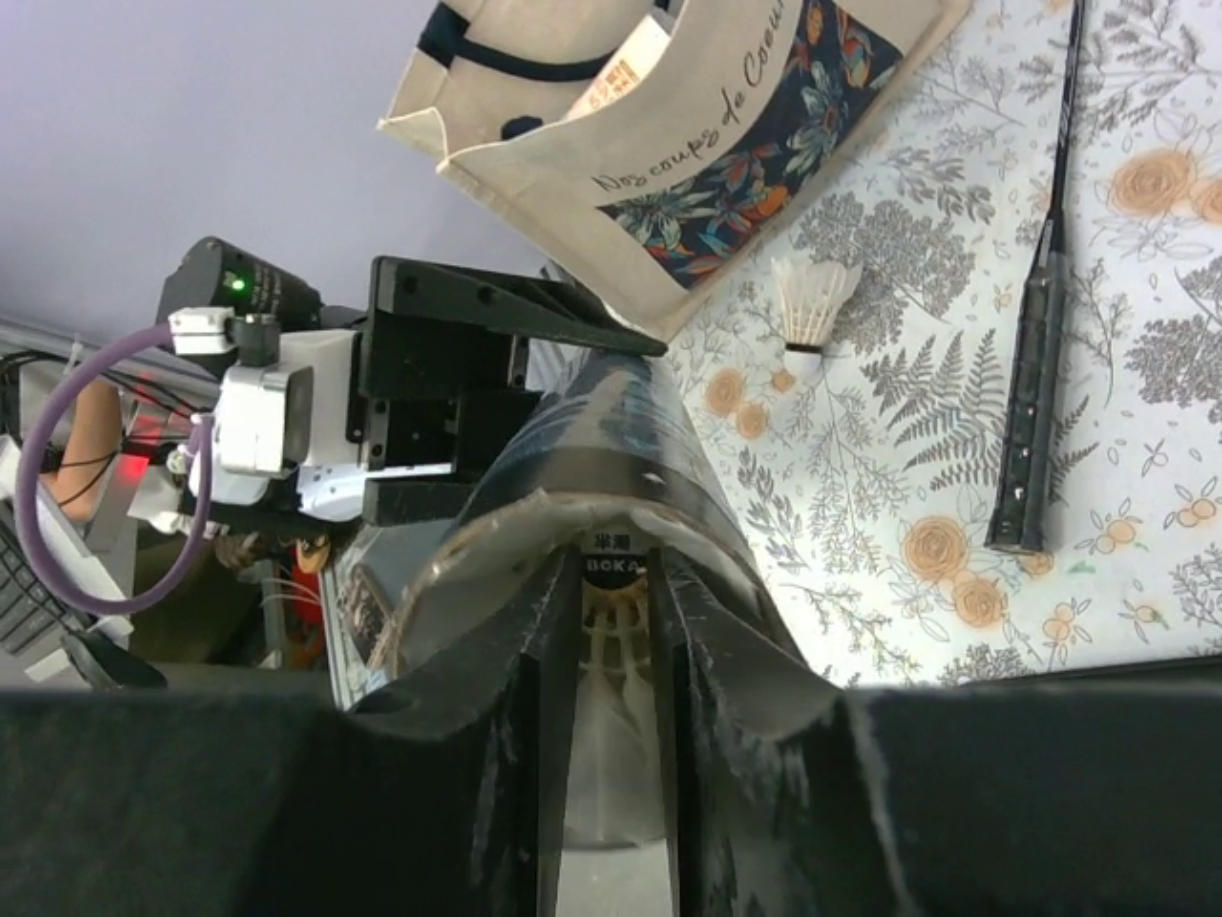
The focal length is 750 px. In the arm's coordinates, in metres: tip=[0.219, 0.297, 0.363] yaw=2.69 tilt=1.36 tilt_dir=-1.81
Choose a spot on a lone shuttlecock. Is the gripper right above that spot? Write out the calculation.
Lone shuttlecock: pixel (818, 304)
Spot straight below the gripper: (609, 563)
Error right in the picture ≈ -0.101 m (as if seen from straight overhead; perspective puts the point's pixel right of the landing spot)
Error up in the picture ≈ 0.263 m
Picture right, in the arm's axes = (cos(yaw), sin(yaw)) = (cos(2.69), sin(2.69)) = (-0.900, 0.436)
Picture up, in the arm's axes = (-sin(yaw), cos(yaw)) = (-0.436, -0.900)
Move = error right × picture right + error up × picture up = -0.101 × (-0.900, 0.436) + 0.263 × (-0.436, -0.900) = (-0.024, -0.281) m
Goal = tip + move = (0.219, 0.297) + (-0.024, -0.281) = (0.195, 0.016) m
Length of the move = √((-0.024)² + (-0.281)²) = 0.282 m
Lined up (within 0.02 m)? 0.282 ≥ 0.02, so no
